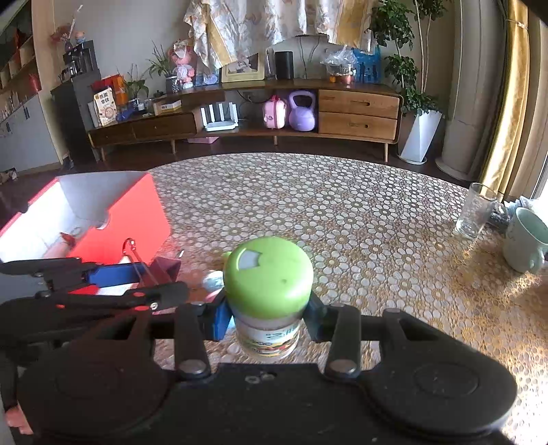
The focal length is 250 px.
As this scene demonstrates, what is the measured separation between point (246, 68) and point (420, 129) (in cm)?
117.6

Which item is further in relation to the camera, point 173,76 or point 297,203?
point 173,76

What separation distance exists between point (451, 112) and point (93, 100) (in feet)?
8.68

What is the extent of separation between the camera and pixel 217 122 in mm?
1591

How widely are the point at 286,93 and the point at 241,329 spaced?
1.56 m

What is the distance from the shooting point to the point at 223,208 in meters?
0.39

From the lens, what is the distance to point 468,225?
11.79 inches

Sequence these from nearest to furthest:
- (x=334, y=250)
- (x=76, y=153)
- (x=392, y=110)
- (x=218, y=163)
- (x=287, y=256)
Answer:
(x=287, y=256) → (x=334, y=250) → (x=218, y=163) → (x=392, y=110) → (x=76, y=153)

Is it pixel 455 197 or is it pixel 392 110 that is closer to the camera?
pixel 455 197

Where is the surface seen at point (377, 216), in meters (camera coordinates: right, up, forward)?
(0.159, 0.027, 0.356)

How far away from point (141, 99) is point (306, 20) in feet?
4.57

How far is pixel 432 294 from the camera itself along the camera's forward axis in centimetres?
24.7

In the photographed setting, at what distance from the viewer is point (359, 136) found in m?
1.36

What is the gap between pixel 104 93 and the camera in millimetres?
1504

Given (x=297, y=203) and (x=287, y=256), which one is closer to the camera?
(x=287, y=256)

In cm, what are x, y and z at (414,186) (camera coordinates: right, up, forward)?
(26.8, 8.9, 41.4)

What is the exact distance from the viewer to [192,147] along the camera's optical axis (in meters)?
1.75

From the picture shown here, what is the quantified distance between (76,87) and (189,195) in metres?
2.07

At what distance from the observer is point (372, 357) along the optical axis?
203 millimetres

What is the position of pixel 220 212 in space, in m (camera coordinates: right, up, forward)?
(-0.076, 0.033, 0.384)

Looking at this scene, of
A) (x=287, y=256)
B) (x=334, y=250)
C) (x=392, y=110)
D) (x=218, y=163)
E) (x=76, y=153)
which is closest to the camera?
(x=287, y=256)

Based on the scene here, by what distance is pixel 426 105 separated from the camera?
3.681 feet

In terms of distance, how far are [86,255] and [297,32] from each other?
5.259 feet
